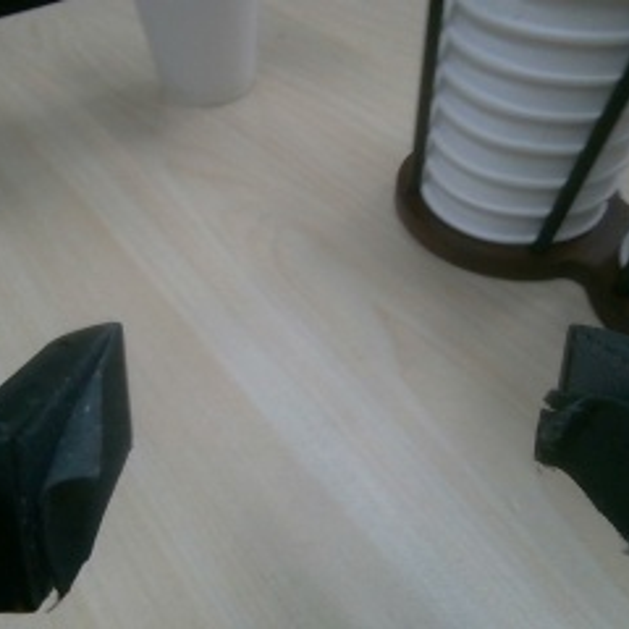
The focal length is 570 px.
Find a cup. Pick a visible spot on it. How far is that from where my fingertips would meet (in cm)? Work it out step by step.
Where the fingertips would meet: at (332, 347), depth ≈ 11.2 cm
Cup: at (200, 32), depth ≈ 32.7 cm
Ahead = object depth - fingertip depth = 32.7 - 11.2 = 21.5 cm
Right of the fingertips ≈ -5.9 cm
Down from the fingertips ≈ -16.9 cm
Distance = sqrt(ahead^2 + right^2 + down^2) = sqrt(21.5^2 + (-5.9)^2 + (-16.9)^2) = 28.0 cm
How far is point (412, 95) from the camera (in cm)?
36.5
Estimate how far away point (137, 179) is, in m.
0.313
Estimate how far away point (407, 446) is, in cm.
20.3
